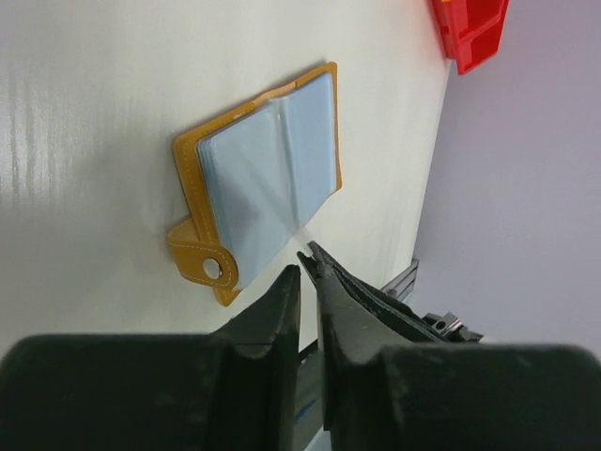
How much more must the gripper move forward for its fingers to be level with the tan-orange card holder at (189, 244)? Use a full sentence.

Measured along the approach axis, the fingertips are short of the tan-orange card holder at (189, 244) by 0.6 in.

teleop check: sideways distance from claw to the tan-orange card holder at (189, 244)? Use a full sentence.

The left/right gap between the gripper fingers and the tan-orange card holder at (189, 244) measures 2.0 in to the left.

